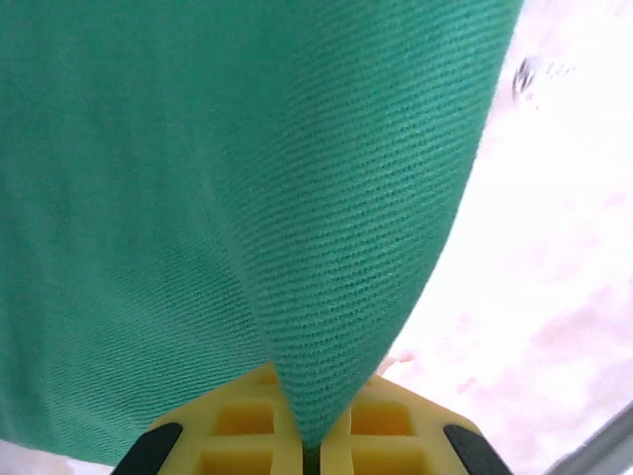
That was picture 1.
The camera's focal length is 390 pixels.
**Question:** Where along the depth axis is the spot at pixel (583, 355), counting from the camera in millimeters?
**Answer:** The spot at pixel (583, 355) sits about 143 mm away.

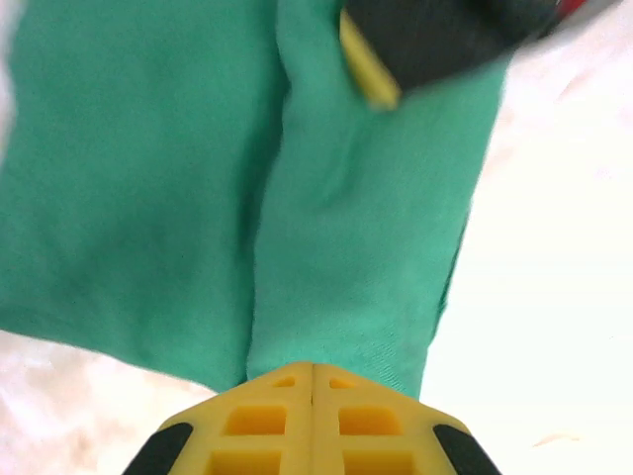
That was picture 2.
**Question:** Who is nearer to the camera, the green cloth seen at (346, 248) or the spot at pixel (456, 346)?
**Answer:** It looks like the green cloth seen at (346, 248) is nearer.

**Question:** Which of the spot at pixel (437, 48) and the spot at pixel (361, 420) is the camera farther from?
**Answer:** Probably the spot at pixel (437, 48).

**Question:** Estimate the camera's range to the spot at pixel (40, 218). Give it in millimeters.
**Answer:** About 214 mm from the camera.

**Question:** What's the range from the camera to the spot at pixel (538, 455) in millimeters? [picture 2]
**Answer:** Its depth is about 206 mm.

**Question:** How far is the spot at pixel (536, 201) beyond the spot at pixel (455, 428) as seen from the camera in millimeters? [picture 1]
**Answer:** 64 mm more distance.

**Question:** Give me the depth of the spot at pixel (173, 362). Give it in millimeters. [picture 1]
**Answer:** About 148 mm.

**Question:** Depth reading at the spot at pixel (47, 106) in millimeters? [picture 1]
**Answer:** About 132 mm.

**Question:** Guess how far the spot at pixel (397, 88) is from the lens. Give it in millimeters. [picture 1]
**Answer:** It's 70 mm away.

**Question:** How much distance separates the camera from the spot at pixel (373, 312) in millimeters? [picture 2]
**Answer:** I'd estimate 166 mm.

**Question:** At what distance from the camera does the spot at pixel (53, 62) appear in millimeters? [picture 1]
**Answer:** The spot at pixel (53, 62) sits about 127 mm away.

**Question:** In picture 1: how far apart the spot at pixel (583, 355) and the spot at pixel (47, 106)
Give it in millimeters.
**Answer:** It comes to 212 mm.

